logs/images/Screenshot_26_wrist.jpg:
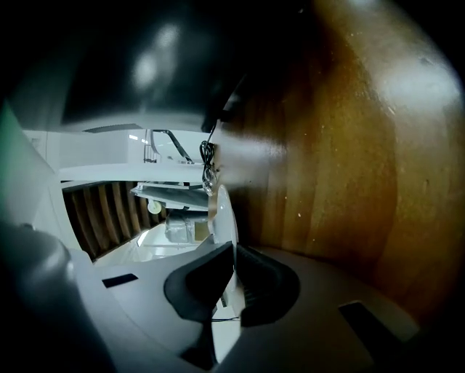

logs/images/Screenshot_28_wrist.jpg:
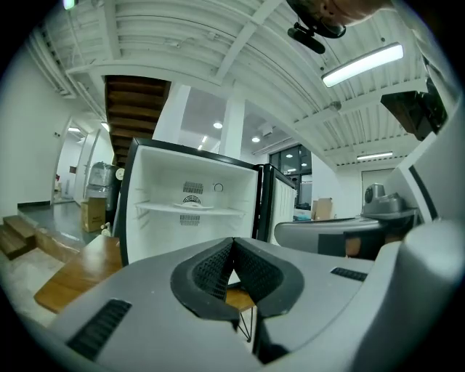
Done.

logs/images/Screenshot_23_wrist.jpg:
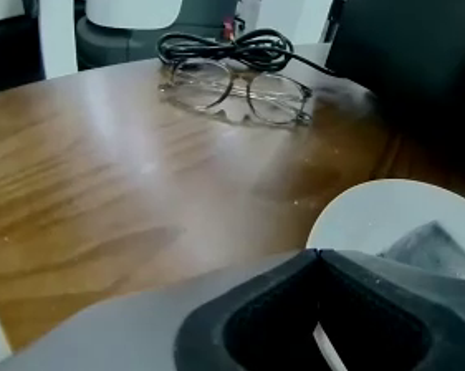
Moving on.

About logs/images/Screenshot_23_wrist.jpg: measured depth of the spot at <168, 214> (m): 0.19
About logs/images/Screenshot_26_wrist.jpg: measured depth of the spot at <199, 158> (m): 1.49
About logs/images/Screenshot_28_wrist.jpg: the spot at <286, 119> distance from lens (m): 2.53
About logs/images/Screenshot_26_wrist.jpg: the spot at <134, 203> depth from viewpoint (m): 2.21
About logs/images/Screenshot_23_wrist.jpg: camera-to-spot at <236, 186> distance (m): 0.21
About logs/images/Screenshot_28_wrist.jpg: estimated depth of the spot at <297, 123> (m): 2.70
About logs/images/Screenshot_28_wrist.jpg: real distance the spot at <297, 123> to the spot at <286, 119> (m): 0.45
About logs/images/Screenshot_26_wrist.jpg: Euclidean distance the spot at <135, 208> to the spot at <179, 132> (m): 2.44
